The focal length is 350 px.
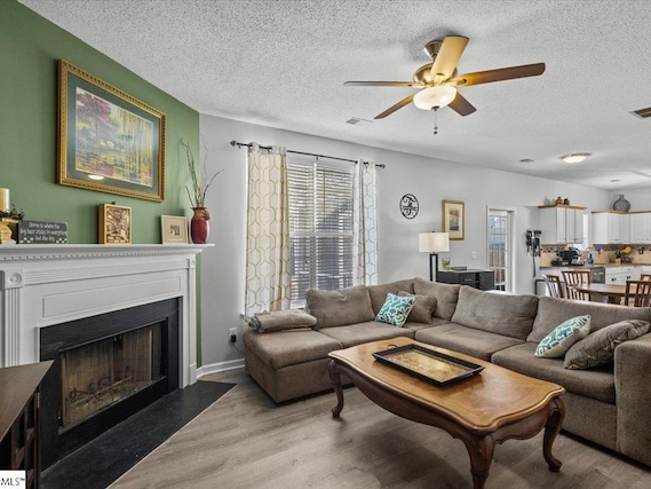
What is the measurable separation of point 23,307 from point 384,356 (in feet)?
7.54

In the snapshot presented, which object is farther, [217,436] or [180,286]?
[180,286]

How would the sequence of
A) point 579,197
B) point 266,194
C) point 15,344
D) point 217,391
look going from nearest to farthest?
point 15,344 → point 217,391 → point 266,194 → point 579,197

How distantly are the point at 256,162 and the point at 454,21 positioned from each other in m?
2.51

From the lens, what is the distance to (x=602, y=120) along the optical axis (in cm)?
376

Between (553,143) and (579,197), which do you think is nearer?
(553,143)

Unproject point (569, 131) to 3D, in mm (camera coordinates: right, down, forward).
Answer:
(2981, -1385, 4145)

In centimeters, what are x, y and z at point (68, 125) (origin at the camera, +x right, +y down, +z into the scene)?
(-173, -80, 238)

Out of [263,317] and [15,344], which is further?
[263,317]

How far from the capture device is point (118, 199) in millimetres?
2815

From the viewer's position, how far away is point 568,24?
2.13 metres

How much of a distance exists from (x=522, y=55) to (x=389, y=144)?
97.2 inches

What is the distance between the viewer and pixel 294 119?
3.87 meters

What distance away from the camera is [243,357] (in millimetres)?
3994

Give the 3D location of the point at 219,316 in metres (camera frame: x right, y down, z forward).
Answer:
(-1.18, 0.80, 3.88)

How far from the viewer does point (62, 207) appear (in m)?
2.38

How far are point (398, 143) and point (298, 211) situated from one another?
5.74ft

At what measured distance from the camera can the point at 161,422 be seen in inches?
107

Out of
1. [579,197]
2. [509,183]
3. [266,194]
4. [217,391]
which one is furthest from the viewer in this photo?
[579,197]

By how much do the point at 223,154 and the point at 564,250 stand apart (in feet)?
24.7

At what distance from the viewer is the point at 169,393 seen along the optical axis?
3.23 m

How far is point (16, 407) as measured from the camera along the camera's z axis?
47.5 inches

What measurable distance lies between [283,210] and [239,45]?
6.39ft
